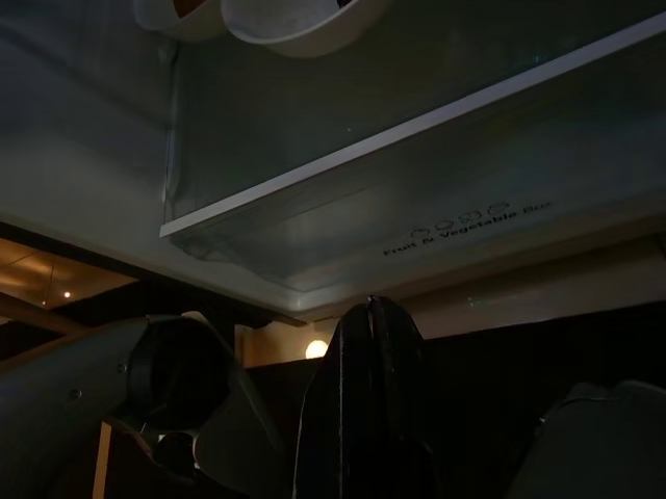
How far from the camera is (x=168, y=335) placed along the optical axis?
1.039 feet

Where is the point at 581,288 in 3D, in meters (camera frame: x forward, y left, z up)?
(0.479, -0.282, -0.050)

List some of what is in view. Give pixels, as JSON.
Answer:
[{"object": "crisper drawer", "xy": [437, 199]}]

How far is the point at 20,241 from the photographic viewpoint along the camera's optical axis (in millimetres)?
272

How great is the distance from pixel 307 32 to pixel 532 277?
1.287 ft

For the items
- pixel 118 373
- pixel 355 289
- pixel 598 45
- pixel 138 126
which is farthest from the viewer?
pixel 355 289

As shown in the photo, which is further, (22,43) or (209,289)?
(209,289)

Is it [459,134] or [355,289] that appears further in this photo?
[355,289]

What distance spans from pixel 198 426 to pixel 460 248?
30.7 centimetres

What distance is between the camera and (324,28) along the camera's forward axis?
26.6 centimetres

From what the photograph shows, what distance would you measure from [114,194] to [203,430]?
0.20 metres

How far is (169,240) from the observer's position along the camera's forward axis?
0.36 meters

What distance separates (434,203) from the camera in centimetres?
36.8

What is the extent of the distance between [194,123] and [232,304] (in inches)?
7.61

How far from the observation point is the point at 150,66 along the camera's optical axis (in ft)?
1.36

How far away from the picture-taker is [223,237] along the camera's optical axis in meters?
0.36

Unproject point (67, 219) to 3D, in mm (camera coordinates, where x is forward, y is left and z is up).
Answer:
(289, 183, 17)

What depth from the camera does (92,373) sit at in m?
0.28
